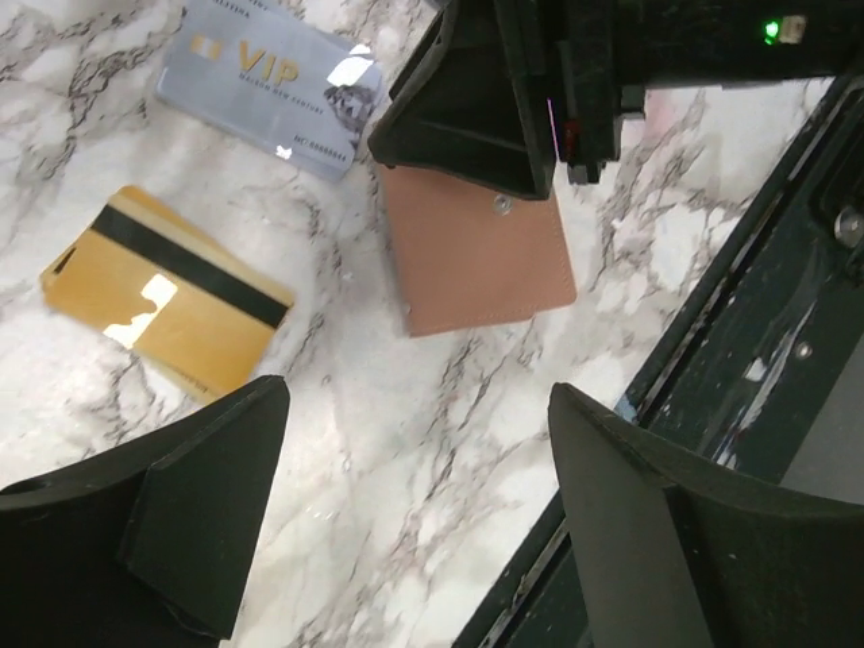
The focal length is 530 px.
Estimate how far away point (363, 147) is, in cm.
25.9
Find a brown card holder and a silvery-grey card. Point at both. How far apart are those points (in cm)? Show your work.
Brown card holder: at (481, 262), depth ≈ 25.8 cm
Silvery-grey card: at (250, 70), depth ≈ 23.4 cm
Offset across the image ≈ 13.4 cm
Depth offset = 25.8 - 23.4 = 2.4 cm
Distance = √(offset across the image² + depth offset²) = √(13.4² + 2.4²) = 13.6 cm
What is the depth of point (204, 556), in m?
0.101
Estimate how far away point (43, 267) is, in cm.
21.4
